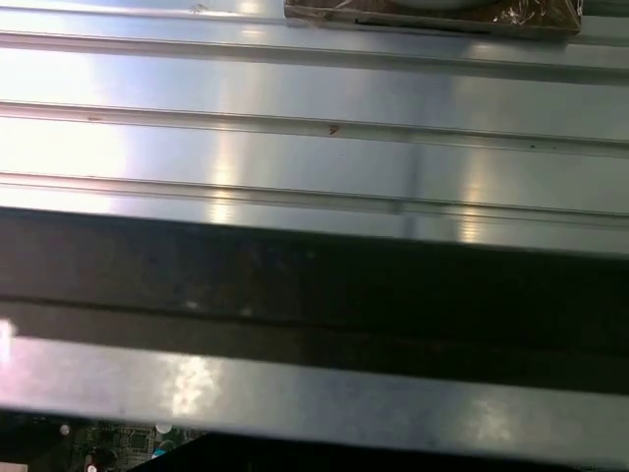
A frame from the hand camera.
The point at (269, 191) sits 217 millimeters from the camera.
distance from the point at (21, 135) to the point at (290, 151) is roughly 151 millimeters
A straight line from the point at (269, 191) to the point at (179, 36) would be 101 millimeters long.
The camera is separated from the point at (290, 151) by 217 millimeters.
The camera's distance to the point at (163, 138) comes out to 218 millimeters.
